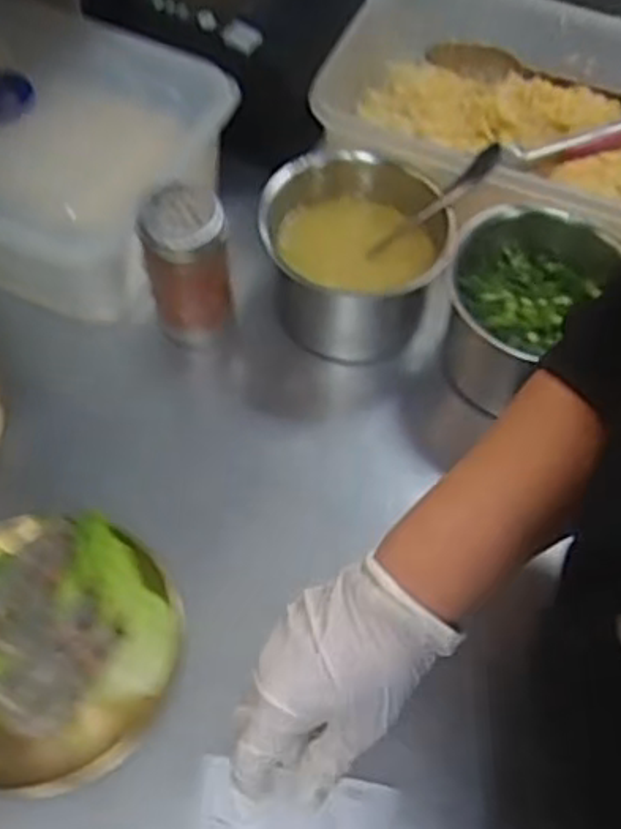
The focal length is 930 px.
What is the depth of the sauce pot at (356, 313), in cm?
70.5
